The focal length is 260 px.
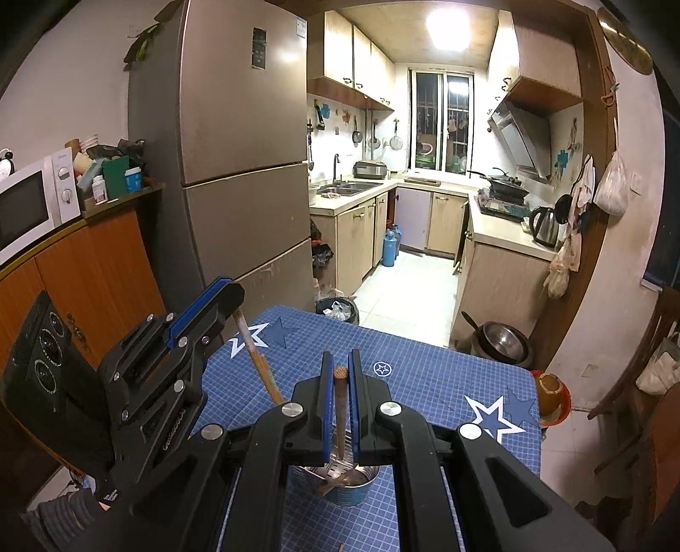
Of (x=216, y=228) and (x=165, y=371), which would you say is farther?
(x=216, y=228)

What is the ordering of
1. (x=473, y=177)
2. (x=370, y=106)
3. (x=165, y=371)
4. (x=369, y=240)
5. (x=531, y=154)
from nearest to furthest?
(x=165, y=371) → (x=531, y=154) → (x=369, y=240) → (x=370, y=106) → (x=473, y=177)

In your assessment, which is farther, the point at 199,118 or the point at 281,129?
the point at 281,129

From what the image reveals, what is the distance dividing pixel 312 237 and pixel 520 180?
6.163ft

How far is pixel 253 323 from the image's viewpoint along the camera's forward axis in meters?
0.708

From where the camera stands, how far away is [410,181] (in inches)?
103.47

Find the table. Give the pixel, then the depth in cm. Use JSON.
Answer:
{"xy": [425, 373], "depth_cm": 54.3}

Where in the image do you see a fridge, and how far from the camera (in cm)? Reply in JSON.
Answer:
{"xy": [238, 161], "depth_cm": 71.0}

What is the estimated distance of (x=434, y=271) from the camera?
2525 mm

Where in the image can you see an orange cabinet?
(86, 272)

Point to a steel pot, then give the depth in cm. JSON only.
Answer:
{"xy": [504, 342], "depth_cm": 122.8}

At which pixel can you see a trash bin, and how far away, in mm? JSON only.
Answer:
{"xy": [340, 310], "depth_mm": 1614}

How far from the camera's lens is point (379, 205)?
221.4 cm

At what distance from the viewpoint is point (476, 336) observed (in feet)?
4.095

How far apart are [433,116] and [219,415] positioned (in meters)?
3.403

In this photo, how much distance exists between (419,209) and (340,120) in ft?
4.115

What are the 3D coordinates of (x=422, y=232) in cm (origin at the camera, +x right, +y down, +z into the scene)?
(92.5, -62.8, 274.1)

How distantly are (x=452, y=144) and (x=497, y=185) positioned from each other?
4.938 ft

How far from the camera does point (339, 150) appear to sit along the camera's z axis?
7.947ft

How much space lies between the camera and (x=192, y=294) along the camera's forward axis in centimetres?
83.6

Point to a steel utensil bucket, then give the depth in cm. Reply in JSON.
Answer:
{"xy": [340, 491], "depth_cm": 24.7}

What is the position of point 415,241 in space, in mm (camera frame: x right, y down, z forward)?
(862, -543, 2843)

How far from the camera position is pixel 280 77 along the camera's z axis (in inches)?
27.45
